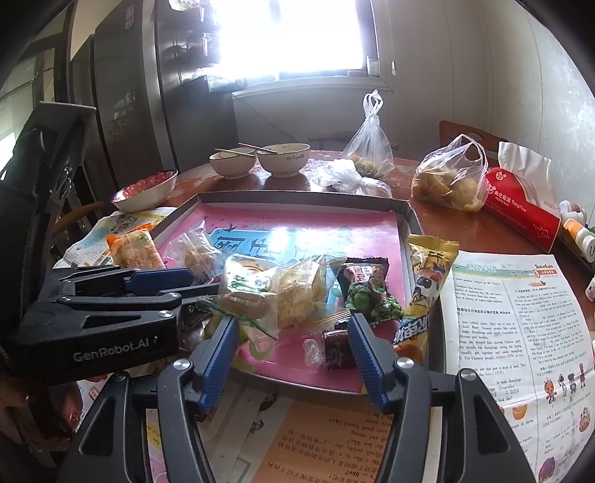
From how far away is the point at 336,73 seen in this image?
938mm

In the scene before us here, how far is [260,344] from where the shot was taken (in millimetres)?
121

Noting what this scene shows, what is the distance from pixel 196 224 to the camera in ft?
0.975

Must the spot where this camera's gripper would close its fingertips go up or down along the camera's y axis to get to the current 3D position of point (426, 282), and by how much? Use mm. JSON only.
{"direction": "up", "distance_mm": 23}

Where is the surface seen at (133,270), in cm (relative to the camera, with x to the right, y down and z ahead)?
(-11.7, 0.8, 13.6)

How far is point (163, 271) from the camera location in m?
0.144

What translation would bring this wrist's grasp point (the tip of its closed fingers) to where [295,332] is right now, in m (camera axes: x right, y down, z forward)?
(-0.001, 0.008, 0.008)

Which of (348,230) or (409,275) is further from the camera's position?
(348,230)

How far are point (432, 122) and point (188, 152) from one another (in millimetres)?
1250

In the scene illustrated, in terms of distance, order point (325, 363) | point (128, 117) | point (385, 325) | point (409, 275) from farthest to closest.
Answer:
1. point (128, 117)
2. point (409, 275)
3. point (385, 325)
4. point (325, 363)

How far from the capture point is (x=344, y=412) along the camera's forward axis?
0.393 feet

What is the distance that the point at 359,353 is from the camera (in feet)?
0.311

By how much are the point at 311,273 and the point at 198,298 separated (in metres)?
0.073

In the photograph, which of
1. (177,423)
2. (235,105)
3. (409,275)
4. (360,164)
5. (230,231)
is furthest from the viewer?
(235,105)

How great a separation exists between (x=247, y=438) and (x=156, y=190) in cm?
44.2

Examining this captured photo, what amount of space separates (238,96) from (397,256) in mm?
1386

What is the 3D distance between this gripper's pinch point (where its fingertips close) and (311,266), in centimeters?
4.2

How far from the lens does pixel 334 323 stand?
5.45 inches

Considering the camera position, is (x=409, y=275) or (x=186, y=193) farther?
(x=186, y=193)

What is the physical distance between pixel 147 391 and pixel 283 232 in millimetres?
222

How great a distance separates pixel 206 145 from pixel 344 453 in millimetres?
1230

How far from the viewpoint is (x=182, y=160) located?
862 millimetres

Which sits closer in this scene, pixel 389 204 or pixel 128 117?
pixel 389 204

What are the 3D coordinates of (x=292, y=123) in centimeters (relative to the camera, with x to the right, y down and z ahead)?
(-1.4, -78.3, 114.5)

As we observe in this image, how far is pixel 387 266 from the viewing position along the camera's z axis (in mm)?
184

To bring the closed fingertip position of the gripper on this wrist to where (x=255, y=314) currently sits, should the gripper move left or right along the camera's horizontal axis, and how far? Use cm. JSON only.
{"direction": "left", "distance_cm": 2.3}

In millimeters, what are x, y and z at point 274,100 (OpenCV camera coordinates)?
(-117, -915, 1076)
